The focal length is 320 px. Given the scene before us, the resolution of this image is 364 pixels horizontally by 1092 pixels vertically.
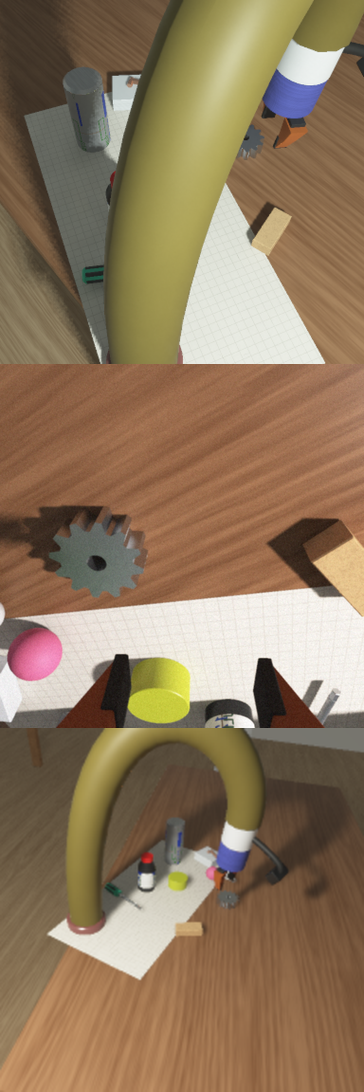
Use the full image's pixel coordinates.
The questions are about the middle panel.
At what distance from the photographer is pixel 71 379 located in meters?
0.161

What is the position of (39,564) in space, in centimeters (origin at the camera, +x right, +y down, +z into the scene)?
(-10.1, 1.3, 22.9)

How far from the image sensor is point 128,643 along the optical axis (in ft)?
0.892

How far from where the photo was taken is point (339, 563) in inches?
7.50

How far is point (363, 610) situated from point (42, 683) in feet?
0.947

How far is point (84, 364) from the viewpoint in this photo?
0.157 metres

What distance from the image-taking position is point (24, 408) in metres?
0.170

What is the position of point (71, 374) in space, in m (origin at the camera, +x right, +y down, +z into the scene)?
(-0.055, -0.085, 0.159)

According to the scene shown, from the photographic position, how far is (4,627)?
0.880 feet

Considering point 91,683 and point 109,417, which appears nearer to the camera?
point 109,417

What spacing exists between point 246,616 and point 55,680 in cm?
19.7

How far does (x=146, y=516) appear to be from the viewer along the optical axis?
7.98 inches

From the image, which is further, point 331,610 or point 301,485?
point 331,610

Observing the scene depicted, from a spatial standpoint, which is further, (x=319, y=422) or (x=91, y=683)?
(x=91, y=683)

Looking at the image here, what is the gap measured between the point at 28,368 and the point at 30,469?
0.178 feet

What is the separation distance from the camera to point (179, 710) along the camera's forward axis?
27.2 centimetres

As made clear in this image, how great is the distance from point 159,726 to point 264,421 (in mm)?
323
